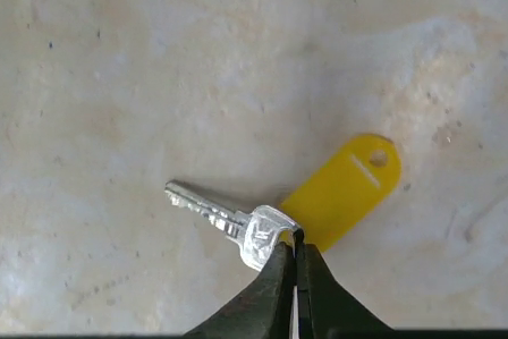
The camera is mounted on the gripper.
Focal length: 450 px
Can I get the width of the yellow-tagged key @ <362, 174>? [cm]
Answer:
2.2 cm.
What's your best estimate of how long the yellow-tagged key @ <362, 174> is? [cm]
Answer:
4.2 cm.
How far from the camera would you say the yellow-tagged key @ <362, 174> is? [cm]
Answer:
15.0 cm.
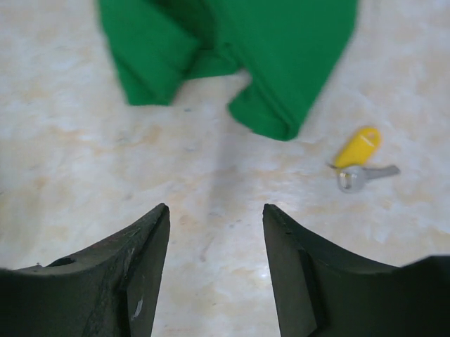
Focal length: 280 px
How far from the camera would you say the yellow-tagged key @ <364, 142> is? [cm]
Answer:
23.6 cm.
